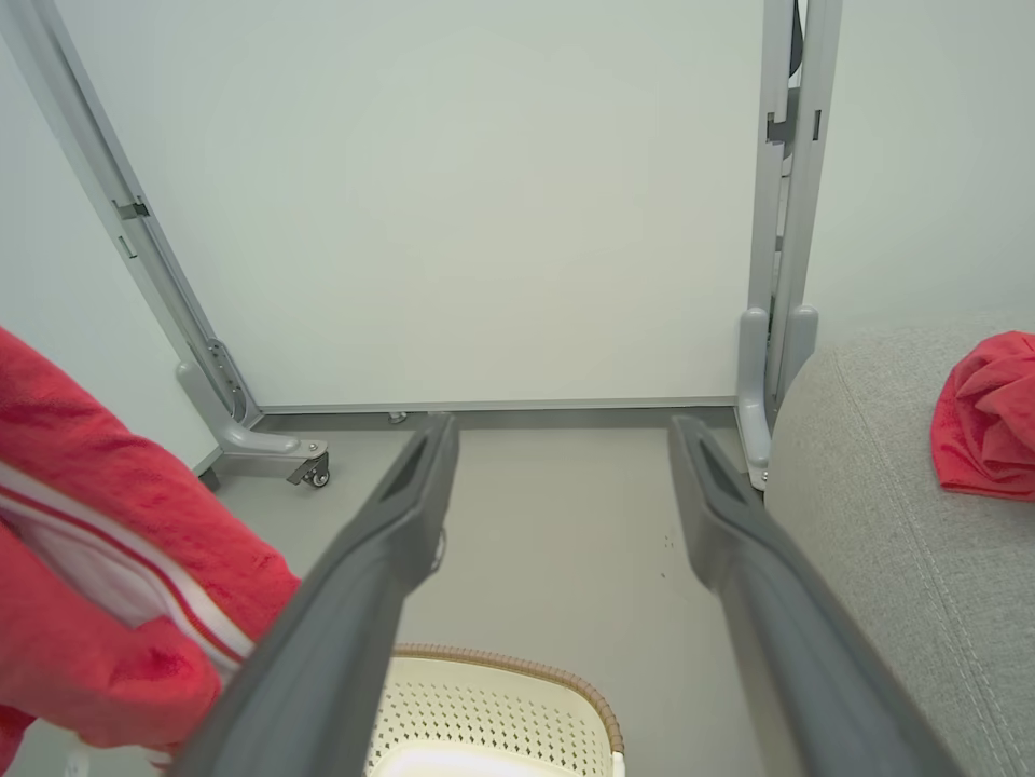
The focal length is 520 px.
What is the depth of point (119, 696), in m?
0.167
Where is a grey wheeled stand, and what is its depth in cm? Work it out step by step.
Position in the image: (244, 444)
Opposite edges: (189, 396), (328, 480)
Size in pixels = sqrt((328 - 189)^2 + (480 - 396)^2) = 162 px
Physical size: about 29.8 cm
Depth = focal length * physical size / size in pixels = 520 * 29.8 / 162 = 95.7 cm
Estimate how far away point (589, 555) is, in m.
0.800
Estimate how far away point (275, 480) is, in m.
1.058
